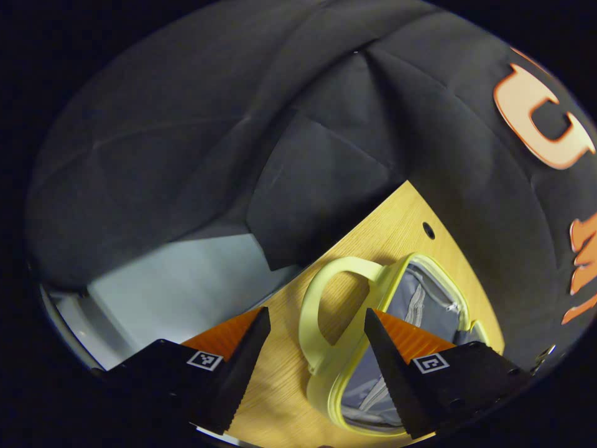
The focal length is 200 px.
the spot at pixel (153, 214) or the spot at pixel (259, 88) nearer to camera
a) the spot at pixel (259, 88)
b) the spot at pixel (153, 214)
Answer: a
What's the camera's distance to the spot at pixel (231, 225)?
a) 324 centimetres
b) 609 centimetres
c) 172 centimetres
d) 91 centimetres
Answer: d
If you measured straight from the spot at pixel (462, 256) to the spot at pixel (283, 148) with a ruler, what would you get?
a) 127 centimetres
b) 73 centimetres
Answer: b
Report the point-to-point distance between the spot at pixel (360, 208) and the spot at pixel (231, 225).
a) 60 centimetres
b) 30 centimetres
Answer: a
What is the depth value of the spot at pixel (283, 148)?
a) 40 centimetres
b) 59 centimetres
c) 130 centimetres
d) 88 centimetres
Answer: b
Estimate depth: the spot at pixel (313, 338).
a) 16 centimetres
b) 33 centimetres
Answer: a
How far away from the viewer does the spot at pixel (360, 208) sit?
a) 69 centimetres
b) 113 centimetres
c) 42 centimetres
Answer: a
Could you estimate how far the spot at pixel (462, 256) is from the camera?
a) 50 centimetres
b) 303 centimetres
c) 91 centimetres
d) 166 centimetres
Answer: a
